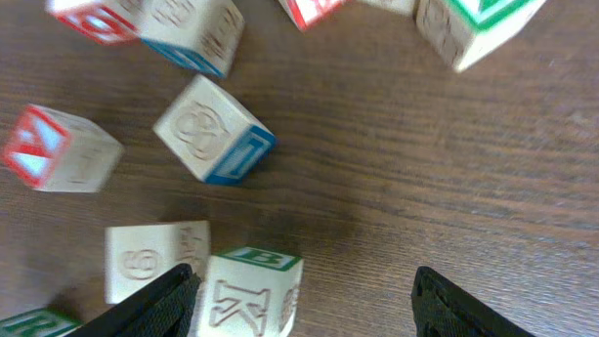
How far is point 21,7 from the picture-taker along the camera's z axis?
19.9cm

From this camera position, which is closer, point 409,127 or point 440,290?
point 440,290

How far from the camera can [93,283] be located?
0.165m

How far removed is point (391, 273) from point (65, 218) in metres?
0.173

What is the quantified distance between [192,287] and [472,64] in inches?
5.44

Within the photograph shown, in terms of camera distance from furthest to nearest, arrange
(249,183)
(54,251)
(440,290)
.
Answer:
1. (54,251)
2. (249,183)
3. (440,290)

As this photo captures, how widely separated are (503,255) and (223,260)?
109 mm

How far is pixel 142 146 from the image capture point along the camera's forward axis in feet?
0.549

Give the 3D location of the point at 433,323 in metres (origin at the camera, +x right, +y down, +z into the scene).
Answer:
(0.035, 0.040, 0.081)

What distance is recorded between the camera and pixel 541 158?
12.4 cm

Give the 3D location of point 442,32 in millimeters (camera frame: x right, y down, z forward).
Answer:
(56, -54, 123)

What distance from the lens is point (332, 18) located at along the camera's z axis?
0.150 m

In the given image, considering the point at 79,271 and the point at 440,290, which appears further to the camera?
the point at 79,271

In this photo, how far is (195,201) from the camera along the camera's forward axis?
157 millimetres

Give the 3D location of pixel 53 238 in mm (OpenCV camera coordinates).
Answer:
(-136, 39, 175)

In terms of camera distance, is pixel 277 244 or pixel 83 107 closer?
pixel 277 244

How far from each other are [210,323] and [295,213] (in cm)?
5.6

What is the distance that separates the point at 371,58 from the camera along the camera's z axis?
14.4 cm

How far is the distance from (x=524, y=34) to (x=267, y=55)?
0.113m

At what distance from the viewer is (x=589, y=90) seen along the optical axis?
12.2cm

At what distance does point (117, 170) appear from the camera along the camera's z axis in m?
0.169

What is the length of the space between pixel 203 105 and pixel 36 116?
0.086 m

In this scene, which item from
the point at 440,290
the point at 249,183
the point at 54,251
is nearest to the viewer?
the point at 440,290
